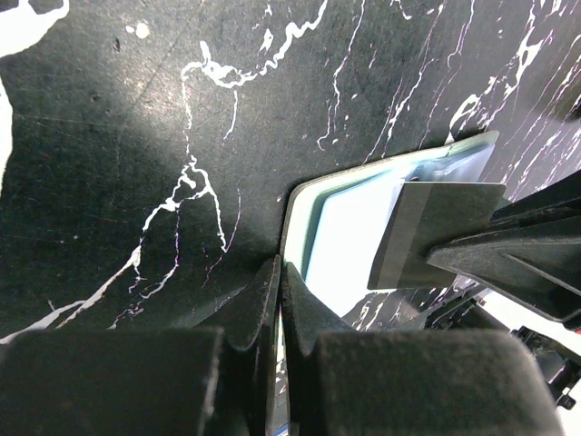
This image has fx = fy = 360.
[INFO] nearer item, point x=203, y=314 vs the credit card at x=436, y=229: point x=203, y=314
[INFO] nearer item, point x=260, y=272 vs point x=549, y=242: point x=260, y=272
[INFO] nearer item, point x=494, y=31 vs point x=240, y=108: point x=240, y=108
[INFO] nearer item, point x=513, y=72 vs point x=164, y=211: point x=164, y=211
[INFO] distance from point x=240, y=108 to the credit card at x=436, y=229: 13.4 centimetres
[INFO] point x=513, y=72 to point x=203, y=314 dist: 20.0 centimetres
